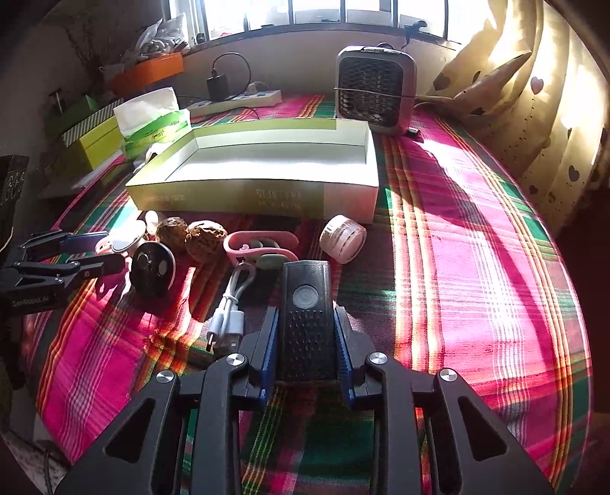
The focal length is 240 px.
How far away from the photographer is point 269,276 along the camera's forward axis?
5.98 inches

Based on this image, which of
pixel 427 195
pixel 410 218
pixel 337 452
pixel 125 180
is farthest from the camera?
pixel 125 180

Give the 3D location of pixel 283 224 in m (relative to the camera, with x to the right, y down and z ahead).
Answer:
(-0.016, -0.024, 0.182)

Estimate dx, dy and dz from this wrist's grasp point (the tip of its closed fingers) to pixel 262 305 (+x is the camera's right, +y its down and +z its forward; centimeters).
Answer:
(-2.6, -0.6, 0.9)

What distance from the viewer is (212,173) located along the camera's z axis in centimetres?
24.3

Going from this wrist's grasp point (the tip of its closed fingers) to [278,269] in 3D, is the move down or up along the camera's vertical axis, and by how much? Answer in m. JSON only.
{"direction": "up", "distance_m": 0.028}

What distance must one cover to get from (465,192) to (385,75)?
18.1 cm

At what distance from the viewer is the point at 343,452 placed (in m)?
0.081

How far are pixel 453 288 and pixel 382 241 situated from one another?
6.3cm

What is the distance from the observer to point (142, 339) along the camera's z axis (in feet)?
0.401

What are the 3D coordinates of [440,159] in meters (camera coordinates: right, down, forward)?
(0.181, -0.127, 0.253)

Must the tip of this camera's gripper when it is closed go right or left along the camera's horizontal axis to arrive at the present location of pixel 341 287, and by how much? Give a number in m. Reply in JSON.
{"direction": "right", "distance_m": 0.022}

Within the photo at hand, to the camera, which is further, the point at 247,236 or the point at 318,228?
the point at 318,228

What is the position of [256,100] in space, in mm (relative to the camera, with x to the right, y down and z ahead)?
(-103, -345, 432)

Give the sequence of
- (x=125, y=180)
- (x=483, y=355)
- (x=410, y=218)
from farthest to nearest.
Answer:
(x=125, y=180)
(x=410, y=218)
(x=483, y=355)

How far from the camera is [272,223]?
0.184 metres

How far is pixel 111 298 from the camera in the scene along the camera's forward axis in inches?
5.65

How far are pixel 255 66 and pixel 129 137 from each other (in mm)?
424

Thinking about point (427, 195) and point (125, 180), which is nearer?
point (427, 195)

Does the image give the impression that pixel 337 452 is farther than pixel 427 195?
No

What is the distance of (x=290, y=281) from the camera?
0.117 m

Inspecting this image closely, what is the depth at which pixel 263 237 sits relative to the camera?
0.511ft

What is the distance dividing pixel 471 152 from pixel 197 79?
2.538 ft

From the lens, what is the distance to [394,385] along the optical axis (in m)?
0.062

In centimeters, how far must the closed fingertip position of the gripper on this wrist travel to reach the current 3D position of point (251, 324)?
3.1

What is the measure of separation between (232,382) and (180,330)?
0.079 meters

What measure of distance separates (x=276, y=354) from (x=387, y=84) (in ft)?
1.062
